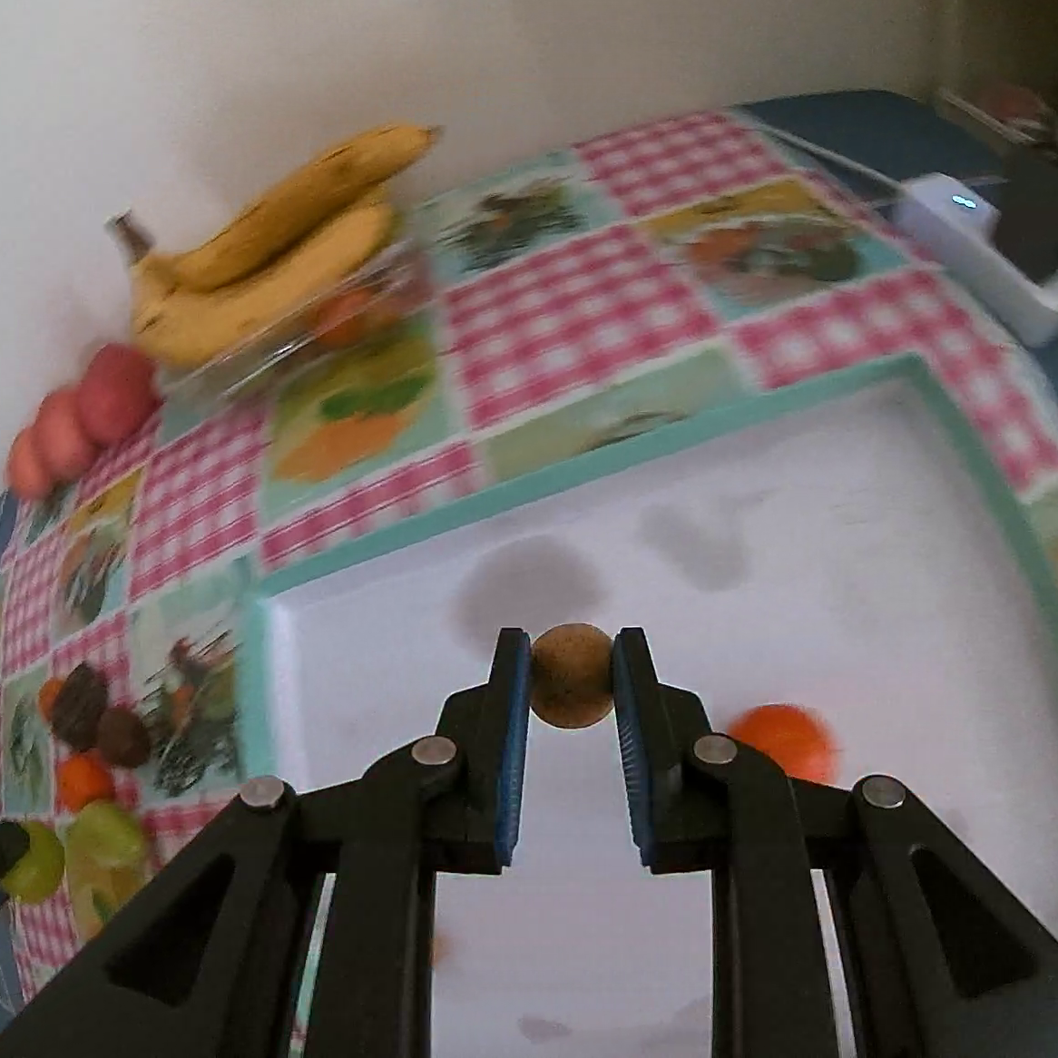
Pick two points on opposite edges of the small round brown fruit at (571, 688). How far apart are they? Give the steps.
Real size ~ 2.5 cm
Endpoints: (571, 622), (571, 729)
Size in pixels = 729 - 622 = 107 px
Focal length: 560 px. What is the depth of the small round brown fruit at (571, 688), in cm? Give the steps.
Depth = focal length * real size / size in pixels = 560 * 2.5 / 107 = 13.1 cm
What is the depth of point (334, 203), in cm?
26.5
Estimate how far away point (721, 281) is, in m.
0.252
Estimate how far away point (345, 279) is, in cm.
24.5
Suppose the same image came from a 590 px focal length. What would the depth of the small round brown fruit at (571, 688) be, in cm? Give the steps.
Depth = focal length * real size / size in pixels = 590 * 2.5 / 107 = 13.8 cm
